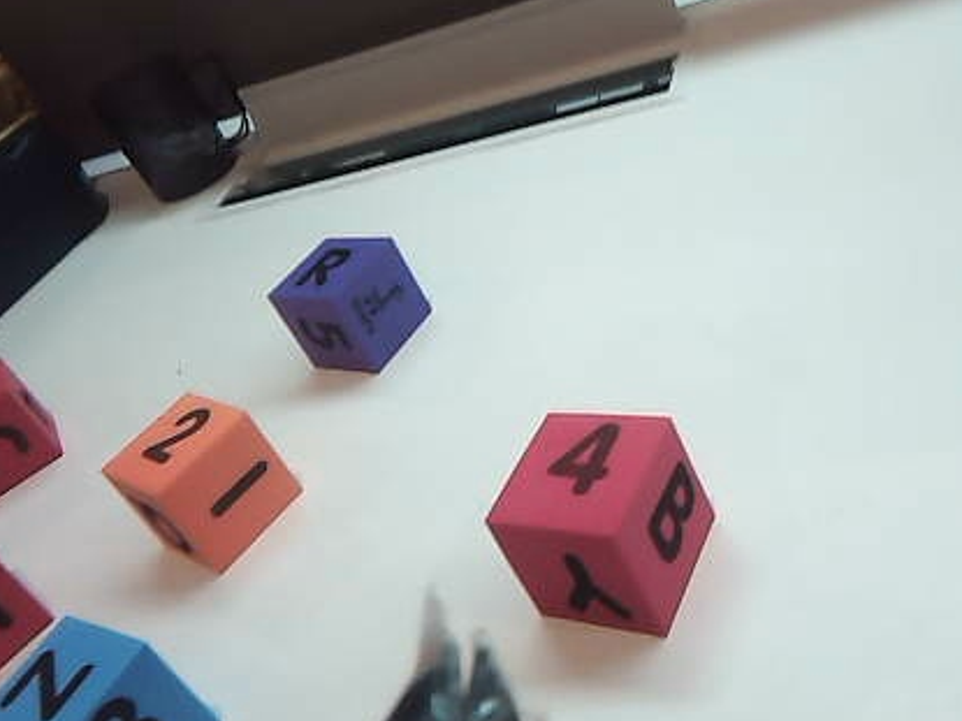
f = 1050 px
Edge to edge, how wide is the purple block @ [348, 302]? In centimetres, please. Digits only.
6.9
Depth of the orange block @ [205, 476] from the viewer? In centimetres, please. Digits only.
44.4
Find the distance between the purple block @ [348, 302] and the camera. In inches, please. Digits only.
20.5
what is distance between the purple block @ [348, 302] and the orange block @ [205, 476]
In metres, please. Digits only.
0.113
